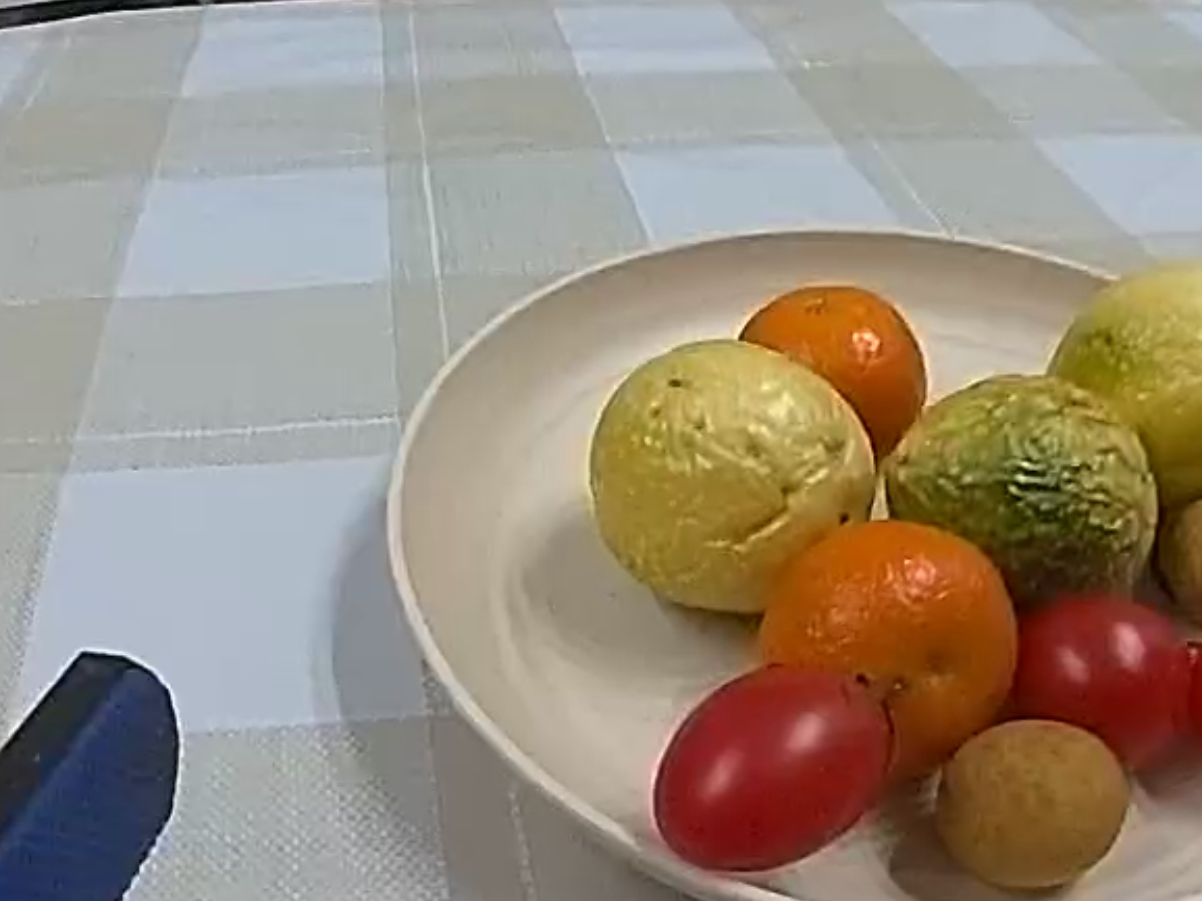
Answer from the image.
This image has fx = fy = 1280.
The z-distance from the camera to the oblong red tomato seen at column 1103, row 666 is 0.19 meters.
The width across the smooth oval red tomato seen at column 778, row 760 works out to 0.03 meters.
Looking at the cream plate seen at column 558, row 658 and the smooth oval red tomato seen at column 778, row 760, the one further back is the cream plate.
